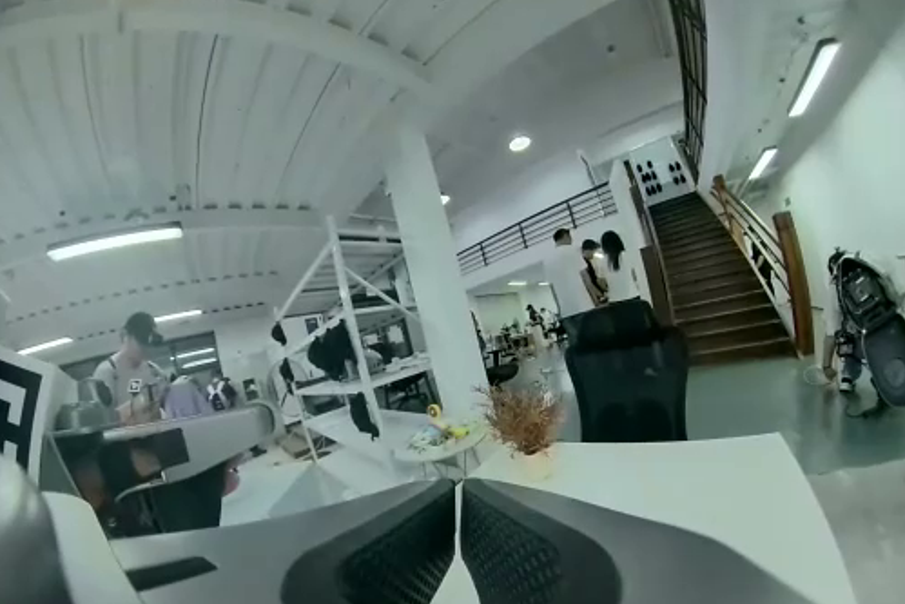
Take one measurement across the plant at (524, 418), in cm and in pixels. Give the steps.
Physical size ≈ 17.4 cm
Edges: (486, 418), (559, 418)
Size in the image = 559 − 486 = 73 px
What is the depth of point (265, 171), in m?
1.669
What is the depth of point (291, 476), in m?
1.193
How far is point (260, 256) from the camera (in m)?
2.932
